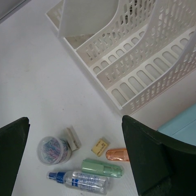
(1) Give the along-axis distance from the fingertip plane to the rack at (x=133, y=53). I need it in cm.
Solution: approximately 18.8 cm
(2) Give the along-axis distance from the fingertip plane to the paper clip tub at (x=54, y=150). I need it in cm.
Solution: approximately 5.5 cm
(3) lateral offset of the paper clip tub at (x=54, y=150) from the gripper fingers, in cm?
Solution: 4.9 cm to the left
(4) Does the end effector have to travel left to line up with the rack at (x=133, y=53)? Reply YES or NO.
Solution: NO
